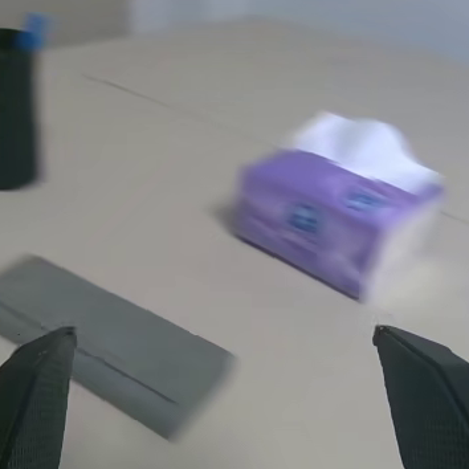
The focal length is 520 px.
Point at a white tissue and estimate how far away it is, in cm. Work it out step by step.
Location: (367, 147)
Edges: (308, 123), (438, 175)
Apparent size = sqrt((438 - 308)^2 + (175 - 123)^2) = 140 px
Real size: about 11.1 cm
Depth = focal length * real size / apparent size = 520 * 11.1 / 140 = 41.2 cm
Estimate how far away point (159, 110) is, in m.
0.67
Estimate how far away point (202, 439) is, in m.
0.28
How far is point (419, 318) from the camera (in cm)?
37.2
